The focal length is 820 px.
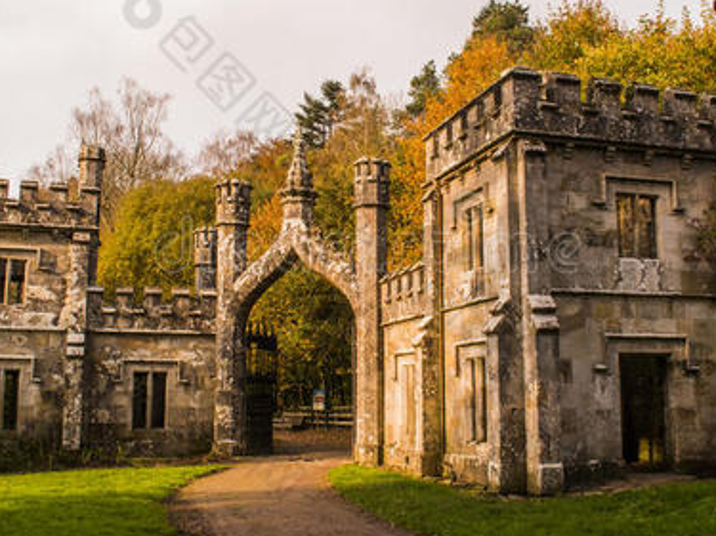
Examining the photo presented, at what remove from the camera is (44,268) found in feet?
78.6

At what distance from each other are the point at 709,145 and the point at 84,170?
1731cm

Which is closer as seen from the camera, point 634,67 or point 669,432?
point 669,432

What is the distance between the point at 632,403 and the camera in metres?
20.0

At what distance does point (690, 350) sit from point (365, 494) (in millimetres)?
6777

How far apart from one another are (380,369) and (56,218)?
10497mm

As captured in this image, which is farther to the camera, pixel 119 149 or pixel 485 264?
pixel 119 149

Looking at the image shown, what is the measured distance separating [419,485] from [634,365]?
6639 millimetres

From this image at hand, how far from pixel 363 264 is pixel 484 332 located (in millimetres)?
7558

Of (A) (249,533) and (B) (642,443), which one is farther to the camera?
(B) (642,443)

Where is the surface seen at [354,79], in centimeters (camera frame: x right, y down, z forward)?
(-18, -892, 3847)

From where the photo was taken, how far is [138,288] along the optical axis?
3430cm

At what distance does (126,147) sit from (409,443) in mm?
25942

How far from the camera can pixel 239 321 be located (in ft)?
81.3

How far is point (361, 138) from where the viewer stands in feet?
123

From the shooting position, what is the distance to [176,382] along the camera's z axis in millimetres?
24688

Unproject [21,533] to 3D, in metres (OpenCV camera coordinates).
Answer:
(-4.54, 3.58, 11.41)

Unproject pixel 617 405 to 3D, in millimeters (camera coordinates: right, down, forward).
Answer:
(4716, 2489, 14952)

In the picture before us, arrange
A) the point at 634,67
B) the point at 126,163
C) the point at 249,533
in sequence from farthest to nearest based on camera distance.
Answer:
1. the point at 126,163
2. the point at 634,67
3. the point at 249,533

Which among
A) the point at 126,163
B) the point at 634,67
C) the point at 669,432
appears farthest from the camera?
the point at 126,163

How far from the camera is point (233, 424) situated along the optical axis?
78.9ft

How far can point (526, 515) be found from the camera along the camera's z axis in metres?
12.2

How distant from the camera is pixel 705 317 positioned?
1582 cm
